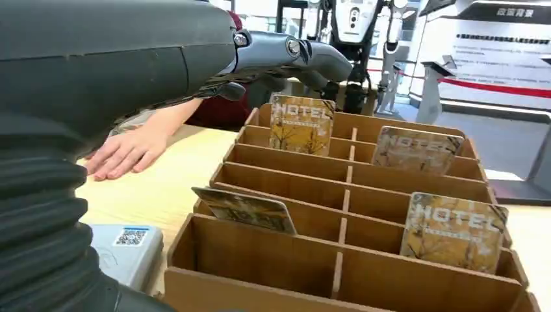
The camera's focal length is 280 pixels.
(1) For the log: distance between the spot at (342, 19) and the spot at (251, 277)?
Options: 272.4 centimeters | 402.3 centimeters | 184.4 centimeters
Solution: 184.4 centimeters
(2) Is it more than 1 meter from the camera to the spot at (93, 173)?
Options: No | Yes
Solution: No
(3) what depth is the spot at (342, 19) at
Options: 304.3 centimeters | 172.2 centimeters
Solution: 172.2 centimeters
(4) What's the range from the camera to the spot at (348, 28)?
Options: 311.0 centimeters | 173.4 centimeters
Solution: 173.4 centimeters
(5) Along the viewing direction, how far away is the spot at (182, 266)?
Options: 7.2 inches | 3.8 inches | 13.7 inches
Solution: 7.2 inches
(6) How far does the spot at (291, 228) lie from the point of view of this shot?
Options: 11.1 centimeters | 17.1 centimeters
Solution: 17.1 centimeters
